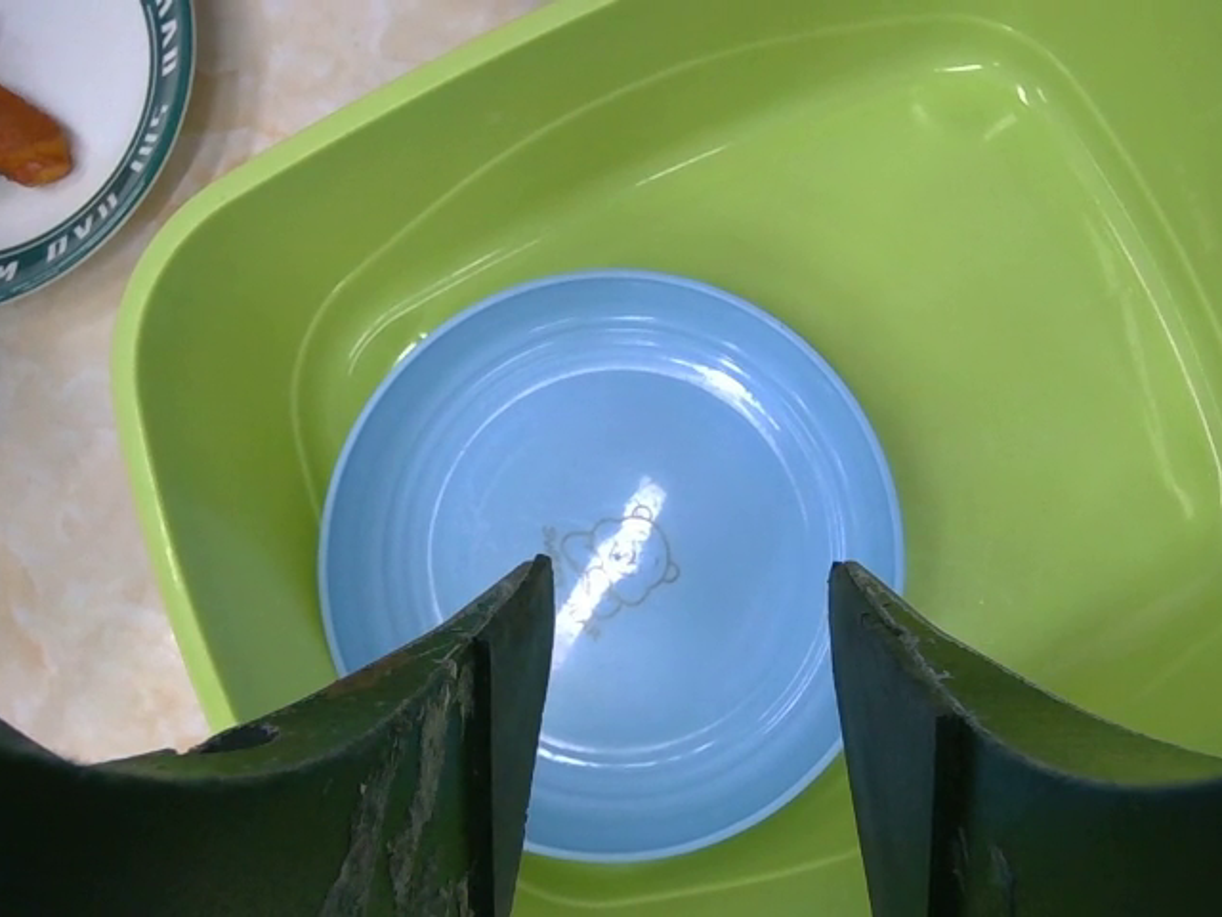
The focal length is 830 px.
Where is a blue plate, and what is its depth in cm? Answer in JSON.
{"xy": [613, 428], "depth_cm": 31.2}
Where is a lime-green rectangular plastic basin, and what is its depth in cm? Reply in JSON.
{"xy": [1035, 195], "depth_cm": 31.3}
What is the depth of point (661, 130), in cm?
30.2
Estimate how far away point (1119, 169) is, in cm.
30.6
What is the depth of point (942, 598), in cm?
30.5
